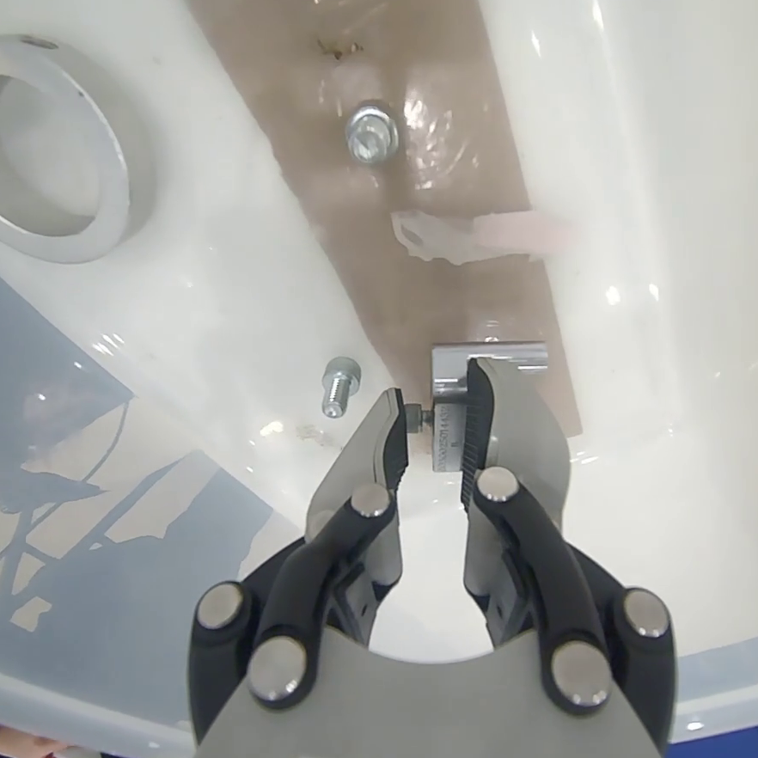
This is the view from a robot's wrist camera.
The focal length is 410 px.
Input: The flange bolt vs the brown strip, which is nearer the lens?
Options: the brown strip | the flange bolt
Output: the flange bolt
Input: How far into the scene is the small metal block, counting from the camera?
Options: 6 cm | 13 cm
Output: 13 cm
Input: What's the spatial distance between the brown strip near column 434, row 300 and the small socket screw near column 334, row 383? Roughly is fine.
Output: 4 cm
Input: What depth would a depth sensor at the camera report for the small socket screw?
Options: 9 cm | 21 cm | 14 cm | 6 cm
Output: 14 cm
